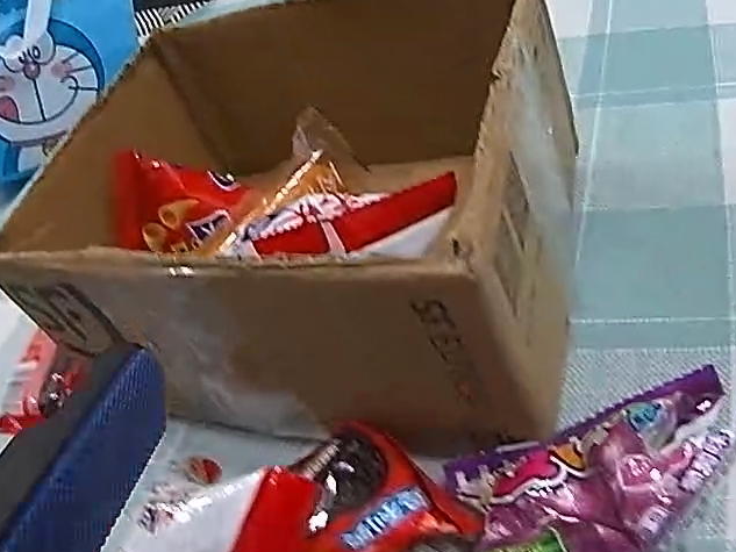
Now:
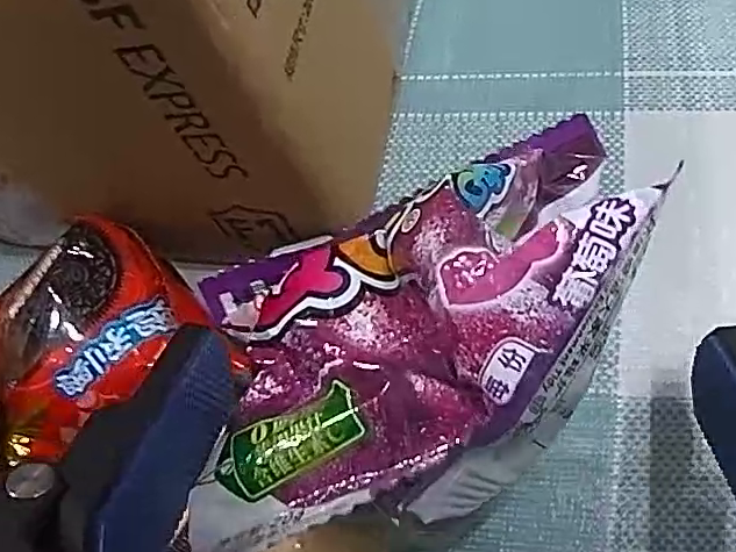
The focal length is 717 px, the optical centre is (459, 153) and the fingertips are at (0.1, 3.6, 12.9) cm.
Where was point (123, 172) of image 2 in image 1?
[387, 398]
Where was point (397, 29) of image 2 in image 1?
[569, 285]
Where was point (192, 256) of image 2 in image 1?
[424, 453]
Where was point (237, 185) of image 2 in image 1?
[482, 412]
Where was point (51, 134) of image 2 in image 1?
[347, 374]
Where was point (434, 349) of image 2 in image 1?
[610, 511]
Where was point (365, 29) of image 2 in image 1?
[556, 295]
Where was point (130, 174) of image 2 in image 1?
[392, 400]
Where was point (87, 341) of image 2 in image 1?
[367, 511]
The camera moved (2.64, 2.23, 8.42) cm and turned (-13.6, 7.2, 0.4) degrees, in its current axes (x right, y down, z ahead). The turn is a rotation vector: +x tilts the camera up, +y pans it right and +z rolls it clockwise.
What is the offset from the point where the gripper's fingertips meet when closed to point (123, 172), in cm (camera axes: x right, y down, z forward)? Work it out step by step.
Match in image 1: (387, 398)
Lens distortion: too large to triangulate
Depth ≈ 14.7 cm
Right of the camera ≈ -7.5 cm
Down from the camera ≈ 0.4 cm
From the fingertips = (right, down, depth) − fingertips = (-7.5, 0.4, 14.7) − (0.1, 3.6, 12.9) = (-7.6, -3.2, 1.8) cm
Between the fingers? no
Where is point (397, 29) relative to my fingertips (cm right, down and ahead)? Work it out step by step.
Match in image 1: (569, 285)
Lens distortion: too large to triangulate
Depth ≈ 21.3 cm
Right of the camera = (x − centre x) × depth ÷ focal length = (397 − 459) × 21.3 ÷ 717 = -1.8 cm
Down from the camera = (y − centre y) × depth ÷ focal length = (29 − 153) × 21.3 ÷ 717 = -3.7 cm
From the fingertips = (right, down, depth) − fingertips = (-1.8, -3.7, 21.3) − (0.1, 3.6, 12.9) = (-1.9, -7.3, 8.4) cm
Between the fingers? no
